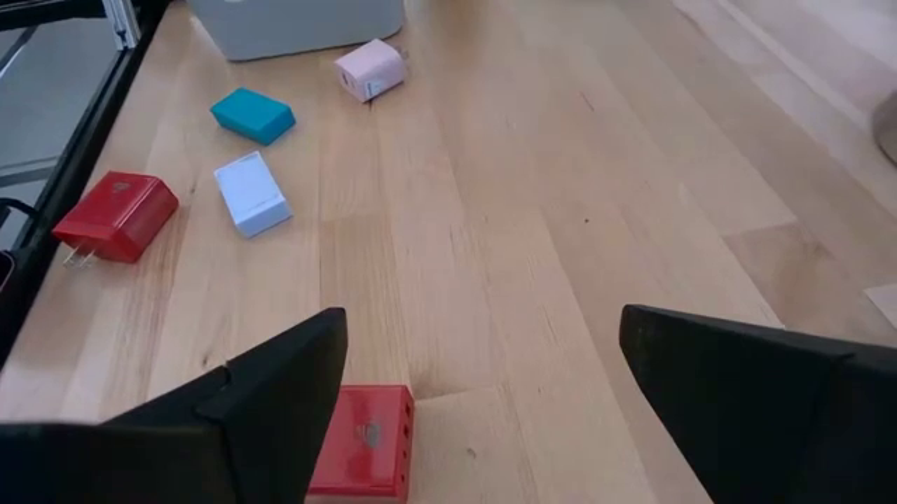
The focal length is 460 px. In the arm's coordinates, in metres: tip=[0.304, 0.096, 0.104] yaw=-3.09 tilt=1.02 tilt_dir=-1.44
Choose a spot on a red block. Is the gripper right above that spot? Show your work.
Red block: pixel (362, 440)
Spot straight below the gripper: (505, 455)
Gap right in the image ≈ -0.059 m
Gap up in the image ≈ 0.001 m
Image right, in the arm's axes = (cos(yaw), sin(yaw)) = (cos(-3.09), sin(-3.09)) = (-0.999, -0.052)
Image up, in the arm's axes = (-sin(yaw), cos(yaw)) = (0.052, -0.999)
Move = gap right * image right + gap up * image up = -0.059 * (-0.999, -0.052) + 0.001 * (0.052, -0.999) = (0.059, 0.002) m
Target = tip + move = (0.304, 0.096) + (0.059, 0.002) = (0.363, 0.098) m
Distance to move = sqrt(0.059^2 + 0.002^2) = 0.059 m
Lined up (within 0.02 m)? 0.059 >= 0.02, so no
